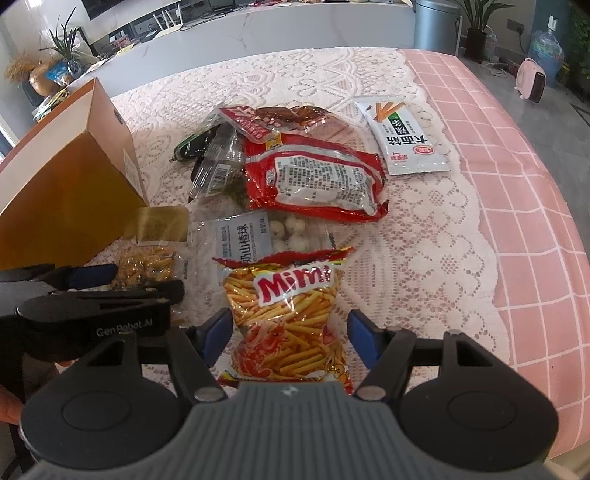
Q1. Using depth, how far is the Mimi stick-snack bag located at <288, 314> from the point at <203, 282>?
A1. 10.1 cm

Q2. the point at <409, 439> further than 7.2 cm from cam
A2. nope

Q3. Could you estimate how far the point at <311, 26> is from the camera?
A3. 114.8 cm

Q4. Do you think the Mimi stick-snack bag located at <288, 314> or the point at <513, 174> is closer to the camera?
A4. the Mimi stick-snack bag located at <288, 314>

